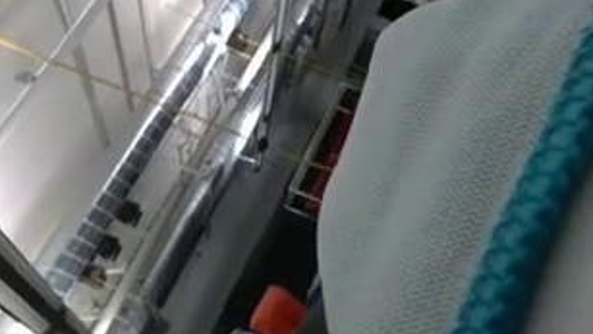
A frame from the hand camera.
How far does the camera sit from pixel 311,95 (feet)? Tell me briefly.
The depth of pixel 311,95 is 16.6 feet.

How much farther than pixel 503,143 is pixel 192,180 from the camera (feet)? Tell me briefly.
The difference in camera distance, pixel 192,180 minus pixel 503,143, is 16.1 feet.

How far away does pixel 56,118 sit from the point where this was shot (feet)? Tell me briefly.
The z-distance from the camera to pixel 56,118 is 12.2 feet.

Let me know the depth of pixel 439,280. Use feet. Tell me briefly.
From where the picture was taken, pixel 439,280 is about 0.2 feet away.

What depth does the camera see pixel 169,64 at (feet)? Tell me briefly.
The distance between the lens and pixel 169,64 is 15.6 feet.

